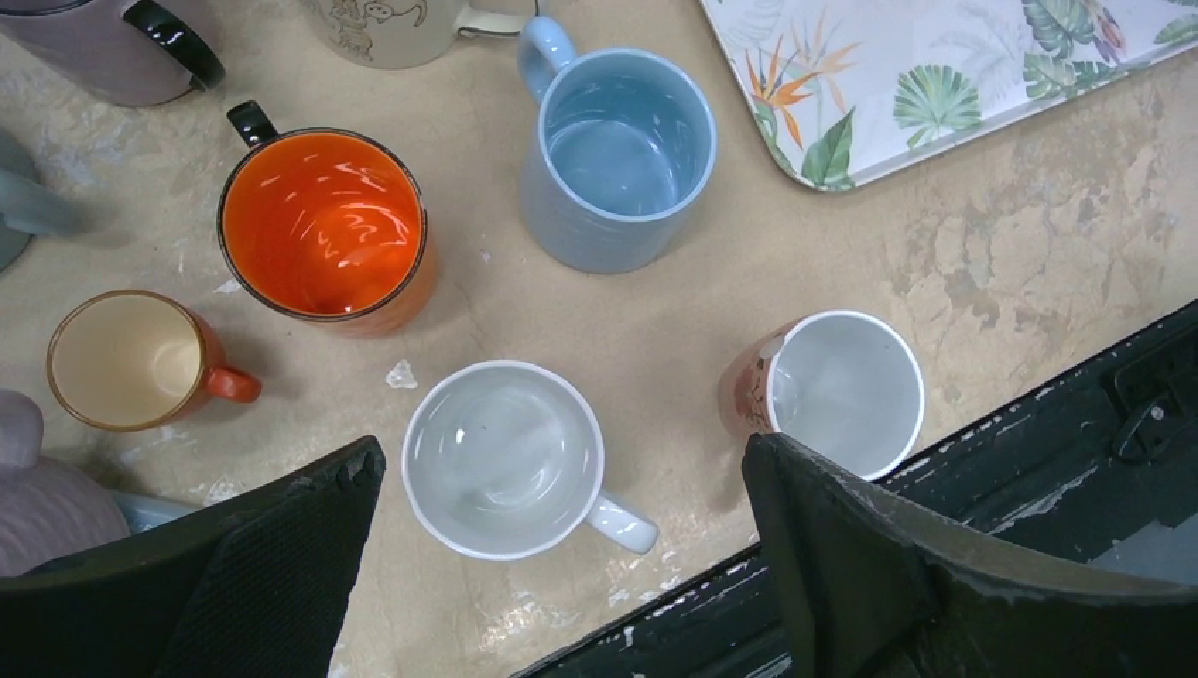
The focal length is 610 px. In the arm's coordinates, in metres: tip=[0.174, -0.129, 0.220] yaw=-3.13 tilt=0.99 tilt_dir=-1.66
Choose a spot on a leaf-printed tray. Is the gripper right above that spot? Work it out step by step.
Leaf-printed tray: pixel (879, 81)
Where the gripper would land: (534, 441)
Offset right in the image ~ 0.232 m
Offset up in the image ~ 0.246 m
Image right, in the arm's axes = (cos(yaw), sin(yaw)) = (cos(-3.13), sin(-3.13)) = (-1.000, -0.012)
Image up, in the arm's axes = (-sin(yaw), cos(yaw)) = (0.012, -1.000)
Move = offset right * image right + offset up * image up = 0.232 * (-1.000, -0.012) + 0.246 * (0.012, -1.000) = (-0.229, -0.249) m
New position = tip + move = (0.174, -0.129) + (-0.229, -0.249) = (-0.055, -0.378) m
Length of the move = sqrt((-0.229)**2 + (-0.249)**2) = 0.338 m
Lined up (within 0.02 m)? 0.338 >= 0.02, so no
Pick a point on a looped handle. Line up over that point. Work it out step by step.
Looped handle: pixel (547, 52)
Where the gripper would land: (534, 441)
Offset right in the image ~ -0.002 m
Offset up in the image ~ 0.194 m
Image right, in the arm's axes = (cos(yaw), sin(yaw)) = (cos(-3.13), sin(-3.13)) = (-1.000, -0.012)
Image up, in the arm's axes = (-sin(yaw), cos(yaw)) = (0.012, -1.000)
Move = offset right * image right + offset up * image up = -0.002 * (-1.000, -0.012) + 0.194 * (0.012, -1.000) = (0.004, -0.194) m
New position = tip + move = (0.174, -0.129) + (0.004, -0.194) = (0.178, -0.323) m
Length of the move = sqrt(0.004**2 + (-0.194)**2) = 0.194 m
Lined up before the move (within 0.02 m)? 0.194 >= 0.02, so no
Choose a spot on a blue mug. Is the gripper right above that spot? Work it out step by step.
Blue mug: pixel (622, 151)
Where the gripper would land: (534, 441)
Offset right in the image ~ 0.050 m
Offset up in the image ~ 0.177 m
Image right, in the arm's axes = (cos(yaw), sin(yaw)) = (cos(-3.13), sin(-3.13)) = (-1.000, -0.012)
Image up, in the arm's axes = (-sin(yaw), cos(yaw)) = (0.012, -1.000)
Move = offset right * image right + offset up * image up = 0.050 * (-1.000, -0.012) + 0.177 * (0.012, -1.000) = (-0.048, -0.178) m
New position = tip + move = (0.174, -0.129) + (-0.048, -0.178) = (0.126, -0.307) m
Length of the move = sqrt((-0.048)**2 + (-0.178)**2) = 0.184 m
Lined up (within 0.02 m)? 0.184 >= 0.02, so no
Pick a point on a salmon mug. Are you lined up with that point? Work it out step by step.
Salmon mug: pixel (134, 356)
Where the gripper would land: (534, 441)
Offset right in the image ~ -0.187 m
Offset up in the image ~ 0.037 m
Image right, in the arm's axes = (cos(yaw), sin(yaw)) = (cos(-3.13), sin(-3.13)) = (-1.000, -0.012)
Image up, in the arm's axes = (-sin(yaw), cos(yaw)) = (0.012, -1.000)
Move = offset right * image right + offset up * image up = -0.187 * (-1.000, -0.012) + 0.037 * (0.012, -1.000) = (0.187, -0.035) m
New position = tip + move = (0.174, -0.129) + (0.187, -0.035) = (0.361, -0.164) m
Length of the move = sqrt(0.187**2 + (-0.035)**2) = 0.190 m
Lined up (within 0.02 m)? 0.190 >= 0.02, so no
